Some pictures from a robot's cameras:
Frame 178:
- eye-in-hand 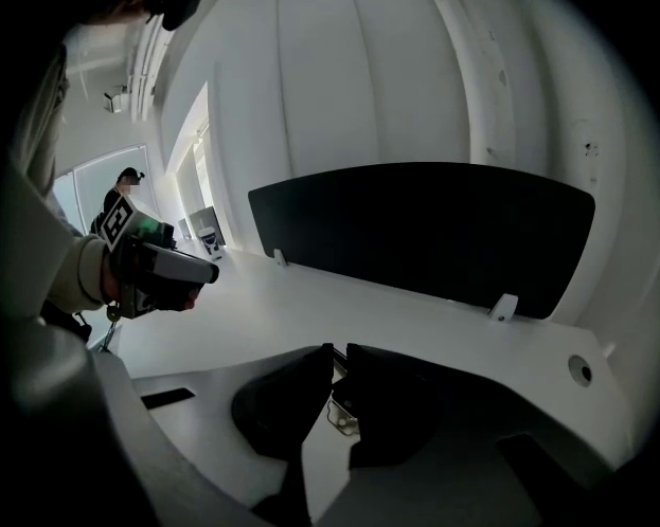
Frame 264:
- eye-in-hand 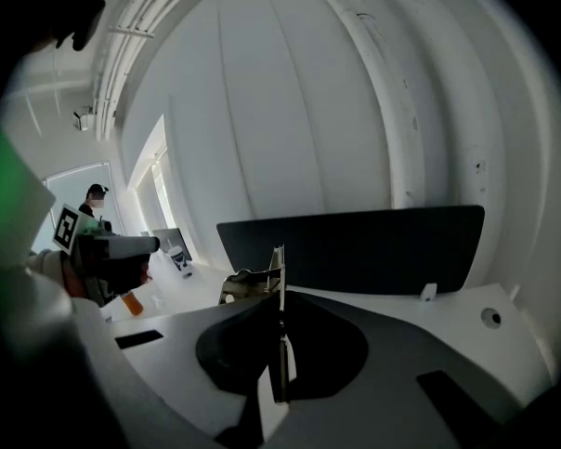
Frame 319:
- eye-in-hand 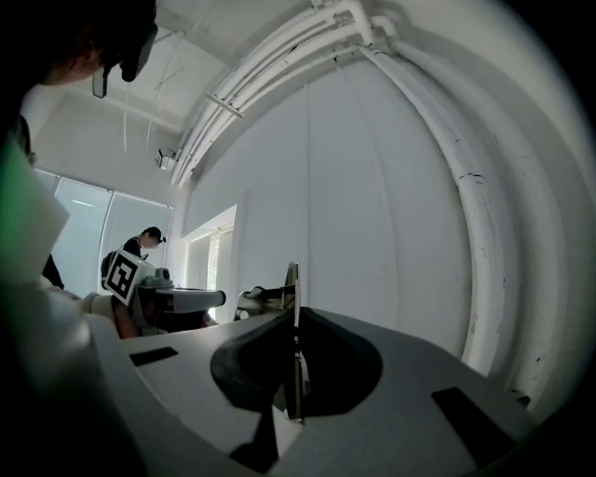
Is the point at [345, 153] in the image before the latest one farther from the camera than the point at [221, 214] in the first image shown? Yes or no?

No

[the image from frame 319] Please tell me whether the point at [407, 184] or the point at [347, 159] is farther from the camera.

The point at [347, 159]

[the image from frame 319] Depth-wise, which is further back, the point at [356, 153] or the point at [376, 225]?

The point at [356, 153]

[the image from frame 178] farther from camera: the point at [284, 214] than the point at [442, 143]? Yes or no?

Yes

